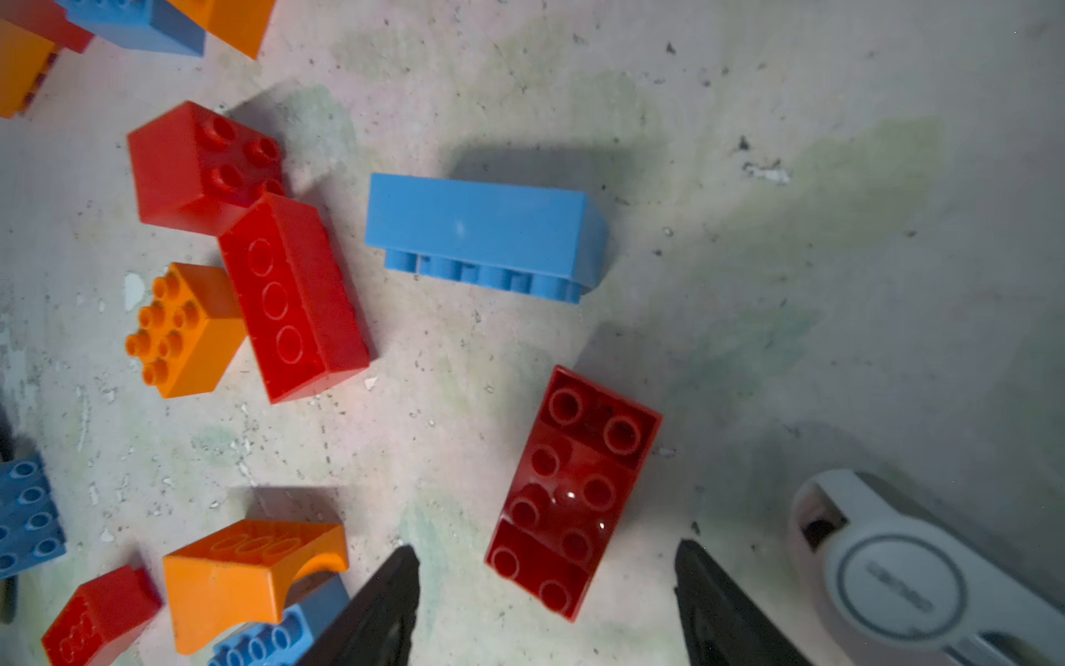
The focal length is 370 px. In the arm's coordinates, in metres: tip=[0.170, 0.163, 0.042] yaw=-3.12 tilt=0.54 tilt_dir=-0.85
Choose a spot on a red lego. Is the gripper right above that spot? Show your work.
Red lego: at (570, 495)
Going straight down, the gripper lands at: (557, 530)
Error right in the picture ≈ 0.003 m
Error up in the picture ≈ 0.010 m
Picture right, in the arm's axes = (cos(yaw), sin(yaw)) = (cos(-3.12), sin(-3.12)) = (-1.000, -0.022)
Picture up, in the arm's axes = (-sin(yaw), cos(yaw)) = (0.022, -1.000)
Move = error right × picture right + error up × picture up = 0.003 × (-1.000, -0.022) + 0.010 × (0.022, -1.000) = (-0.003, -0.010) m
Goal = tip + move = (0.170, 0.163) + (-0.003, -0.010) = (0.167, 0.153) m
Length of the move = √((-0.003)² + (-0.010)²) = 0.010 m
Lined up (within 0.02 m)? 0.010 < 0.02, so yes
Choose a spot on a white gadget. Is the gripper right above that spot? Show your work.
White gadget: at (899, 576)
Going straight down, the gripper lands at: (557, 530)
Error right in the picture ≈ 0.075 m
Error up in the picture ≈ 0.008 m (as if seen from straight overhead; perspective puts the point's pixel below the landing spot)
Picture right, in the arm's axes = (cos(yaw), sin(yaw)) = (cos(-3.12), sin(-3.12)) = (-1.000, -0.022)
Picture up, in the arm's axes = (-sin(yaw), cos(yaw)) = (0.022, -1.000)
Move = error right × picture right + error up × picture up = 0.075 × (-1.000, -0.022) + 0.008 × (0.022, -1.000) = (-0.075, -0.010) m
Goal = tip + move = (0.170, 0.163) + (-0.075, -0.010) = (0.095, 0.153) m
Length of the move = √((-0.075)² + (-0.010)²) = 0.076 m
Lined up (within 0.02 m)? 0.076 ≥ 0.02, so no
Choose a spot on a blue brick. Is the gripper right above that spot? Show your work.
Blue brick: at (484, 236)
Going straight down, the gripper lands at: (557, 530)
Error right in the picture ≈ -0.015 m
Error up in the picture ≈ 0.076 m
Picture right, in the arm's axes = (cos(yaw), sin(yaw)) = (cos(-3.12), sin(-3.12)) = (-1.000, -0.022)
Picture up, in the arm's axes = (-sin(yaw), cos(yaw)) = (0.022, -1.000)
Move = error right × picture right + error up × picture up = -0.015 × (-1.000, -0.022) + 0.076 × (0.022, -1.000) = (0.017, -0.076) m
Goal = tip + move = (0.170, 0.163) + (0.017, -0.076) = (0.187, 0.087) m
Length of the move = √(0.017² + (-0.076)²) = 0.078 m
Lined up (within 0.02 m)? 0.078 ≥ 0.02, so no
